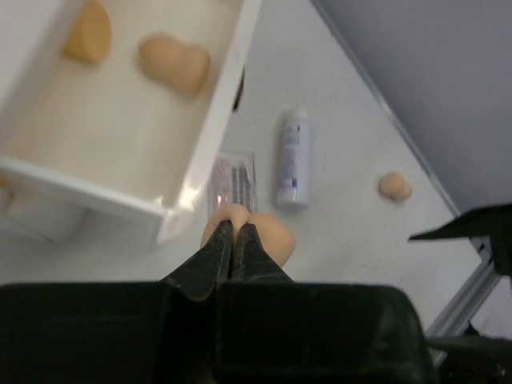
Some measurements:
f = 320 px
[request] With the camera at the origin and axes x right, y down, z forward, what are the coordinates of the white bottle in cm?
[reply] (6.8, -7.5, 46.3)
